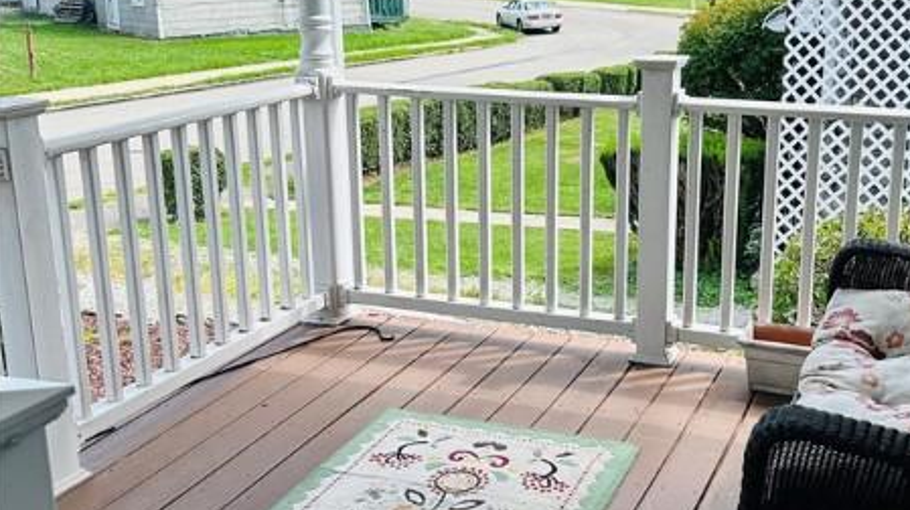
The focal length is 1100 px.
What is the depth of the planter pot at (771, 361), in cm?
348.8
